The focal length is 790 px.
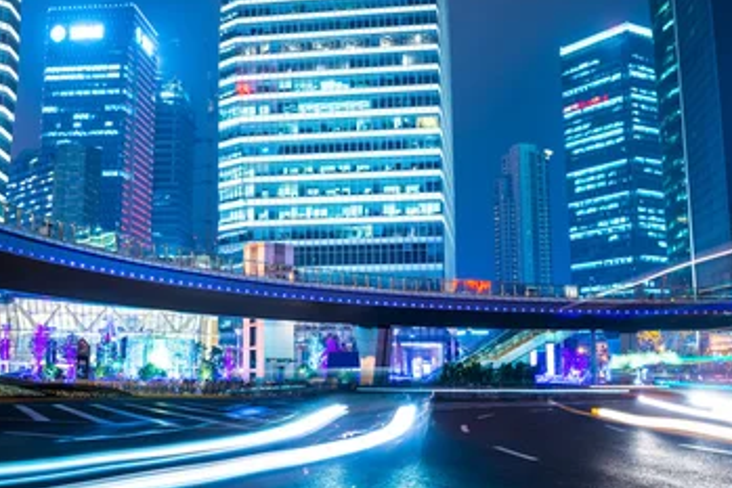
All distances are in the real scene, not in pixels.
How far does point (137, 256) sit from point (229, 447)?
41.1 m

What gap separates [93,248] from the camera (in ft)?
176

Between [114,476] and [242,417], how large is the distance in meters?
17.0

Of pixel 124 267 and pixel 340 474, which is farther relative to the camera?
pixel 124 267

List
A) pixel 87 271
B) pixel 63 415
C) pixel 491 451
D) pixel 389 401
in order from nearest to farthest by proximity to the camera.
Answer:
pixel 491 451, pixel 63 415, pixel 389 401, pixel 87 271

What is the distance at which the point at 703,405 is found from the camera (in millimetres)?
39324

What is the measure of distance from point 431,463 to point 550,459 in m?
2.66

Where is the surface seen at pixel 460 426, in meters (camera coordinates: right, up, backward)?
(3.05, -5.98, -26.50)

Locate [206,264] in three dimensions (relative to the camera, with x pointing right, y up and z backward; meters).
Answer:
(-13.44, -1.78, -65.62)

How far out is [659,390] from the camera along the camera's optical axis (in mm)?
67626

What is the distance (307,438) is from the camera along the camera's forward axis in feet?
71.3

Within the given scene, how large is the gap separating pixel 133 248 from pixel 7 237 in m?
10.4

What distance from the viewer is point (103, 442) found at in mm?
19583

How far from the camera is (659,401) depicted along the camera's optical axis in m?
46.1

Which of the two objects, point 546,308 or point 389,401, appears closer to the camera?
point 389,401

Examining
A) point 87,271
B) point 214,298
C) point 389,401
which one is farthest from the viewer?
point 214,298

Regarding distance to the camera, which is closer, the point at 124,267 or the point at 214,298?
the point at 124,267

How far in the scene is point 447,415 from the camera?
3220 centimetres

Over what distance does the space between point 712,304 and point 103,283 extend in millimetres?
59821

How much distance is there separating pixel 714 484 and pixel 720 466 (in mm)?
2931

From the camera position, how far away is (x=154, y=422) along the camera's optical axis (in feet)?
89.7

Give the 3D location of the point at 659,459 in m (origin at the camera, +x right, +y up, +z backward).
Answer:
(6.11, -4.51, -17.24)

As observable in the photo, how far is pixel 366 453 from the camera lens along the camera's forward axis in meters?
18.5
